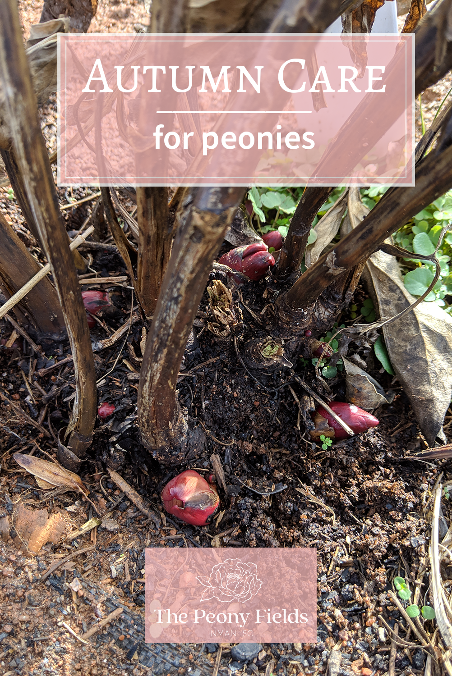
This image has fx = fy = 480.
> how far away is point (290, 51) from the brown woody stalk @ (181, 319)
[A] 0.094 metres
[B] 0.147 metres
A
> is the camera less than 0.4 metres away from the brown woody stalk @ (181, 319)
[A] No
[B] Yes
B
> Tell which is farther away: point (290, 51) or point (255, 553).
[A] point (255, 553)
[B] point (290, 51)
A
> What's the z-distance of point (331, 169) from the camera?
[A] 0.229 metres
[B] 0.454 metres
A
> Estimate the distance between the camera and point (192, 0).
[A] 0.737 metres
[B] 0.070 metres
[C] 0.154 metres
[D] 0.337 metres
C
> Give an estimate of the distance between point (331, 169) and point (255, 553).
[A] 0.141 metres
[B] 0.201 metres
B
